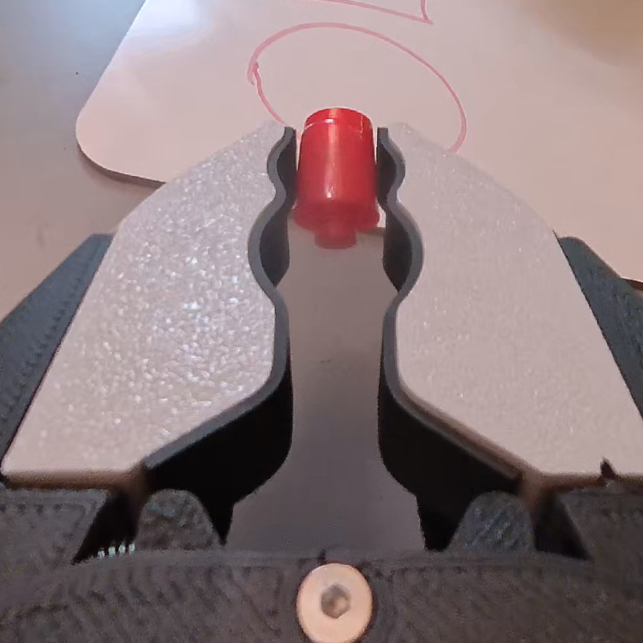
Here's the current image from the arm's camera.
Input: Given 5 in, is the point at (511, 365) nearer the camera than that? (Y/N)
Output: Y.
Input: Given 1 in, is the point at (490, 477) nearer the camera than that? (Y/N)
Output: N.
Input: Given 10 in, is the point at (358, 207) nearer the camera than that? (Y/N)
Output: Y.
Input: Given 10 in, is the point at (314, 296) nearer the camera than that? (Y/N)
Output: Y.
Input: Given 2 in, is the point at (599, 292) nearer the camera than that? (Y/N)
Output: N.
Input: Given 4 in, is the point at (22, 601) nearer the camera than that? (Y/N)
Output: Y.
